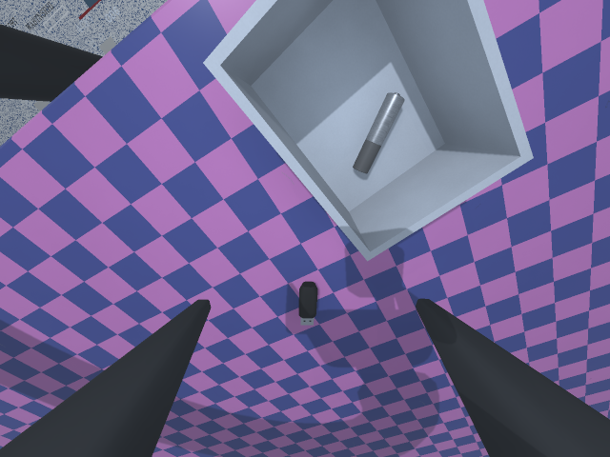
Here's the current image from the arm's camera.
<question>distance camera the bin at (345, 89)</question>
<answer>approx. 4.9 inches</answer>
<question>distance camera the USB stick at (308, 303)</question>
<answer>approx. 7.4 inches</answer>
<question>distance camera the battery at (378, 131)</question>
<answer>approx. 5.0 inches</answer>
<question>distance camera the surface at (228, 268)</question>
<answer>approx. 7.2 inches</answer>
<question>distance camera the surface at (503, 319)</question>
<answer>approx. 8.6 inches</answer>
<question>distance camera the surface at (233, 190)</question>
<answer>approx. 6.0 inches</answer>
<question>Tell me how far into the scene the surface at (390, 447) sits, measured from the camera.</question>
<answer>approx. 13.4 inches</answer>
